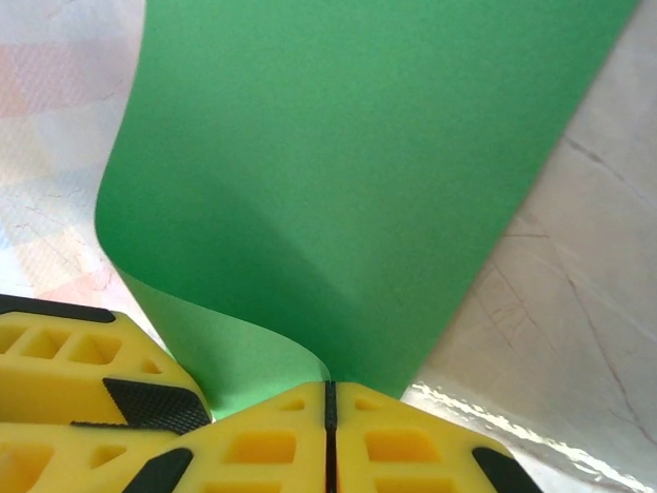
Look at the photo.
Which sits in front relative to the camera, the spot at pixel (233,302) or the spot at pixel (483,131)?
It's the spot at pixel (483,131).
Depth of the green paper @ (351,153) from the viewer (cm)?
The camera is 8.1 centimeters from the green paper @ (351,153).
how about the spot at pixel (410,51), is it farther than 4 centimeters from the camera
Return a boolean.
True
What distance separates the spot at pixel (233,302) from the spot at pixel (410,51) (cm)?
Roughly 8.0 centimeters in a straight line.
